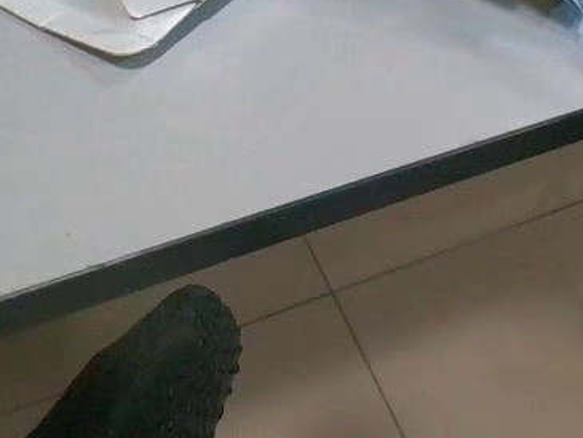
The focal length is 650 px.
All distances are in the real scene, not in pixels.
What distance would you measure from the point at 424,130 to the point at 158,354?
4.79 inches

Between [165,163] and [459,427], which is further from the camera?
[459,427]

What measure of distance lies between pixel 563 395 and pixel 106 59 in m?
0.809

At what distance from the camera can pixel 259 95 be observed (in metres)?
0.189

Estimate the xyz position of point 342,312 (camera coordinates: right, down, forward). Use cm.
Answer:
(7.2, 13.3, 91.3)

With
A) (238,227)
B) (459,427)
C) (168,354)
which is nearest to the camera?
(168,354)

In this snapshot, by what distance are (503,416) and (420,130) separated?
2.444ft

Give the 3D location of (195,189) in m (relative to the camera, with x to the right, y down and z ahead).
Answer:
(-0.024, -0.007, 0.172)

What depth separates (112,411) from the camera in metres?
0.069

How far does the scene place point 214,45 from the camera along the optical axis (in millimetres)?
200

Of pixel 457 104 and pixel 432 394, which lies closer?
pixel 457 104

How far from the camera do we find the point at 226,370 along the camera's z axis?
0.098m

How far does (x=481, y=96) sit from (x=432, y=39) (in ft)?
0.087

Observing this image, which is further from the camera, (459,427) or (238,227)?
(459,427)

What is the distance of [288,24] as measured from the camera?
0.671 ft

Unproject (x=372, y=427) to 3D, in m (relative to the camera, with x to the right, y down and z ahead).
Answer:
(0.106, 0.273, 0.831)

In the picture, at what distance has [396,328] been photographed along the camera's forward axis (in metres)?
0.896

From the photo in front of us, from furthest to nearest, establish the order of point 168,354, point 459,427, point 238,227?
1. point 459,427
2. point 238,227
3. point 168,354

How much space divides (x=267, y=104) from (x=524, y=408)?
2.517 feet

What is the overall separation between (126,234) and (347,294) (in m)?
0.778

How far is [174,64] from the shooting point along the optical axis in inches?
7.71

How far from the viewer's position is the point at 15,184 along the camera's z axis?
6.86 inches

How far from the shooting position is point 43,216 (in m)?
0.168
